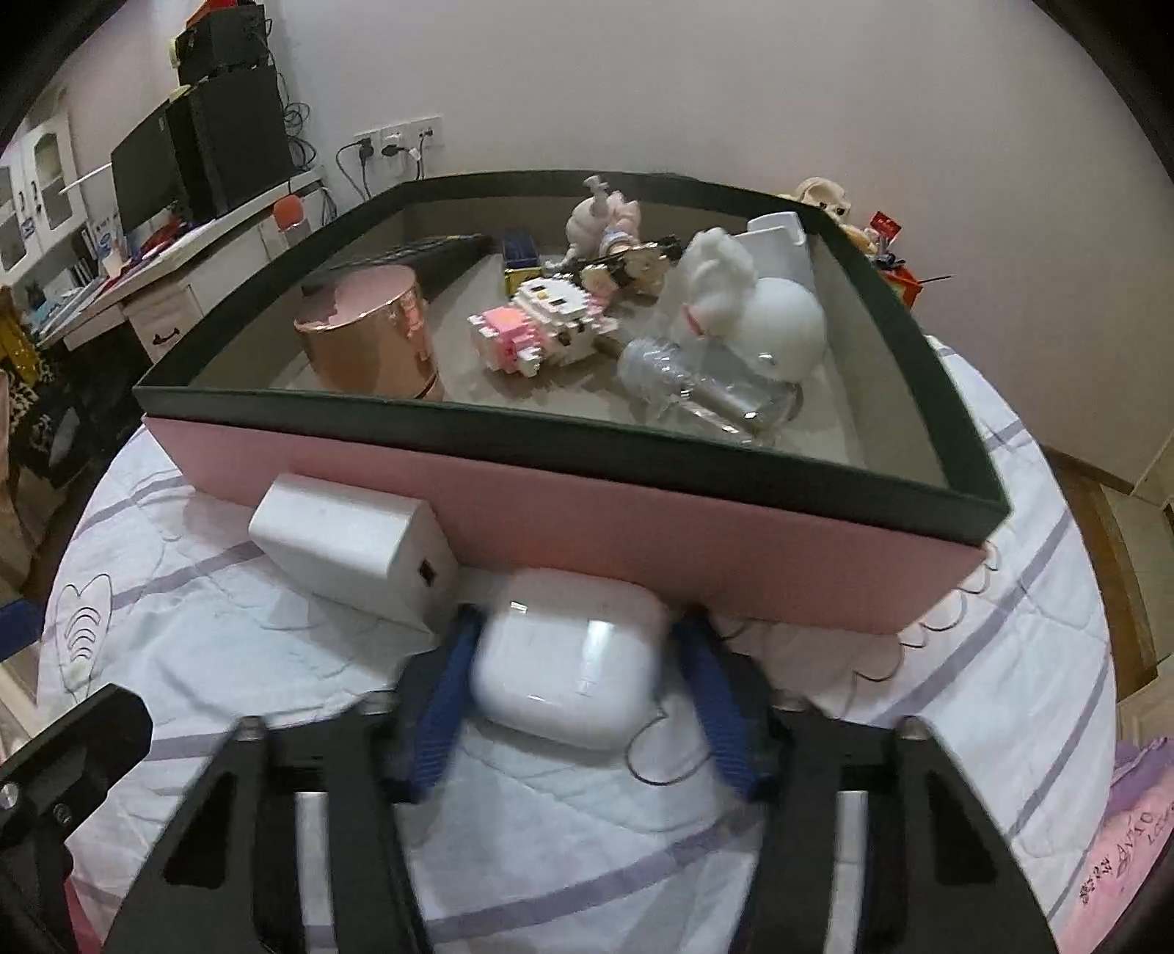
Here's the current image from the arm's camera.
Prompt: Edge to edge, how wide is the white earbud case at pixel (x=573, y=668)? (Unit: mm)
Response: 42 mm

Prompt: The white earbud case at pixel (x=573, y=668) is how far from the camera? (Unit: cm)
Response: 9.5 cm

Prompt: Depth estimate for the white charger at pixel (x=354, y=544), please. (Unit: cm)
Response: 9.4 cm

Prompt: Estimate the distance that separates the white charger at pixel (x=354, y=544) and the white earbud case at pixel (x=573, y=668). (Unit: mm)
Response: 57 mm

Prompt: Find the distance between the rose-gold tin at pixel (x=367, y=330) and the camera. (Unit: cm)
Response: 12.3 cm

